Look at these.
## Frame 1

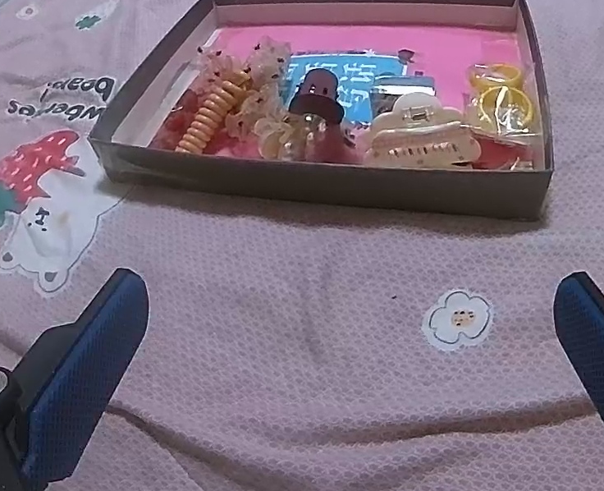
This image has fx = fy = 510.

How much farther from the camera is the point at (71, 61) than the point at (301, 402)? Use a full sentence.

From the viewpoint, the point at (71, 61) is farther than the point at (301, 402) by approximately 23.7 centimeters.

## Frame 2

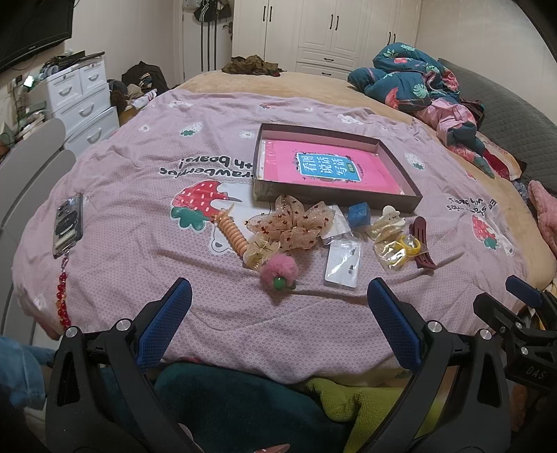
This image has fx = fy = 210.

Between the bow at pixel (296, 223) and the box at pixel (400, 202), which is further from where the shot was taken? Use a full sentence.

Between the box at pixel (400, 202) and the bow at pixel (296, 223), the more distant from the lens is the box.

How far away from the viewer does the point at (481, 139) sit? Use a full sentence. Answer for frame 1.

Relative to the camera, the point at (481, 139) sits at a depth of 30.1 centimeters.

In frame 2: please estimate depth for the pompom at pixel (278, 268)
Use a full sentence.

In camera coordinates, the pompom at pixel (278, 268) has a depth of 21.0 centimeters.

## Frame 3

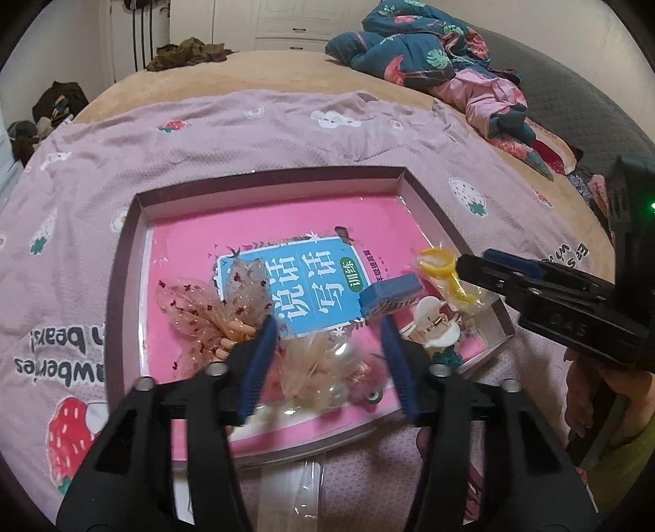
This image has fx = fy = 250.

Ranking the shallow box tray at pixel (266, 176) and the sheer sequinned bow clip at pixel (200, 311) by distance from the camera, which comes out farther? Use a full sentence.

Of the pair the shallow box tray at pixel (266, 176) and the sheer sequinned bow clip at pixel (200, 311), the one farther out is the shallow box tray.

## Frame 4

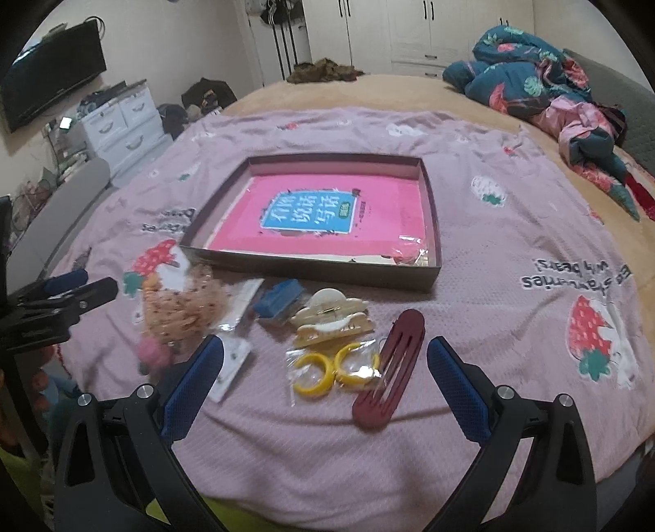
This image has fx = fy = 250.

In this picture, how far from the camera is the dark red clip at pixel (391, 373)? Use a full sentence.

The estimated depth of the dark red clip at pixel (391, 373) from the camera is 18.4 centimeters.

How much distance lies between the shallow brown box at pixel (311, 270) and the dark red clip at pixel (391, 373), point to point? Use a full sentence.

The estimated distance from the dark red clip at pixel (391, 373) to the shallow brown box at pixel (311, 270) is 12.4 centimeters.

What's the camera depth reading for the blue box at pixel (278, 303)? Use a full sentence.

The depth of the blue box at pixel (278, 303) is 22.3 centimeters.

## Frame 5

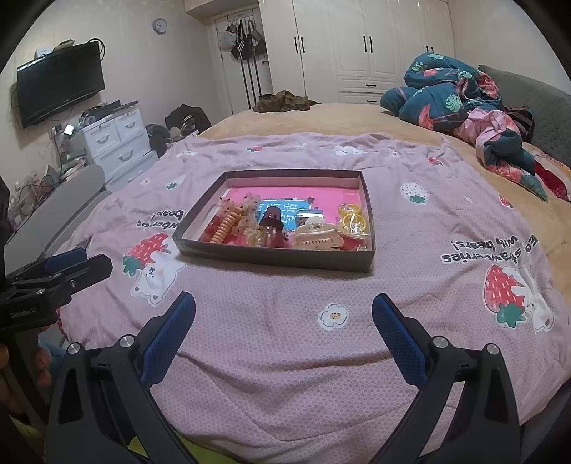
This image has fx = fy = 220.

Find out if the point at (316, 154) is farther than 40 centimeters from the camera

yep

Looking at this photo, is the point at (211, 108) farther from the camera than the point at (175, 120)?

yep

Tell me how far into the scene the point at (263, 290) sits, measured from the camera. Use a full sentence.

The distance from the camera to the point at (263, 290) comes out to 26.7 centimeters.

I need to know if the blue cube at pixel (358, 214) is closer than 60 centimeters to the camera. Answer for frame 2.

yep

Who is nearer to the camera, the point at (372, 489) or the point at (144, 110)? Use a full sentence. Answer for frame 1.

The point at (372, 489) and the point at (144, 110) differ in depth, and the closer of them is the point at (372, 489).

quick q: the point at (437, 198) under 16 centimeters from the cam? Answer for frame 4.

nope

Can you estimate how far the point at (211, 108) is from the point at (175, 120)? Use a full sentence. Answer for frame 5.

The distance separating the point at (175, 120) and the point at (211, 108) is roughly 104.2 centimeters.

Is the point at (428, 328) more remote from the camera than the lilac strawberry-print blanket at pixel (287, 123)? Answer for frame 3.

nope

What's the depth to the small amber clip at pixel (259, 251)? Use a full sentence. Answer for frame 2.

Seen from the camera, the small amber clip at pixel (259, 251) lies at a depth of 23.8 centimeters.

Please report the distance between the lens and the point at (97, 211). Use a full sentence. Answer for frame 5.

The distance between the lens and the point at (97, 211) is 50.4 centimeters.

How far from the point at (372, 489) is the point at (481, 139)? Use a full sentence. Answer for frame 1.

The point at (372, 489) lies at a distance from the point at (481, 139) of about 21.9 centimeters.

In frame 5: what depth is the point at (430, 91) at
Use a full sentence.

Looking through the camera, the point at (430, 91) is about 78.2 centimeters away.

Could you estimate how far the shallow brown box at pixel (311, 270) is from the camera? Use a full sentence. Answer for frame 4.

Relative to the camera, the shallow brown box at pixel (311, 270) sits at a depth of 25.0 centimeters.

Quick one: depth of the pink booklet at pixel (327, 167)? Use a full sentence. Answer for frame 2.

The pink booklet at pixel (327, 167) sits 40.7 centimeters from the camera.

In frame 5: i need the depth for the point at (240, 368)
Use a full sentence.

Seen from the camera, the point at (240, 368) lies at a depth of 18.8 centimeters.

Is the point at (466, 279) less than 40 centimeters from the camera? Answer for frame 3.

yep

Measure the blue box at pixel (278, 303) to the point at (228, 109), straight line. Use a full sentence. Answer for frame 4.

The blue box at pixel (278, 303) and the point at (228, 109) sit about 114.0 centimeters from each other.

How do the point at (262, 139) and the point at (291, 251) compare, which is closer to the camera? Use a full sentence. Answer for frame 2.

Measured from the camera, the closer of the point at (262, 139) and the point at (291, 251) is the point at (291, 251).

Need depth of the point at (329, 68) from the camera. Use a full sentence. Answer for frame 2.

From where the picture was taken, the point at (329, 68) is about 214.8 centimeters away.

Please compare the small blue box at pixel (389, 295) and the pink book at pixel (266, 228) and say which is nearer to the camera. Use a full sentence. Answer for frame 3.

Comparing the small blue box at pixel (389, 295) with the pink book at pixel (266, 228), the nearer to the camera is the small blue box.

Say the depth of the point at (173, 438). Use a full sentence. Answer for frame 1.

The depth of the point at (173, 438) is 22.3 centimeters.

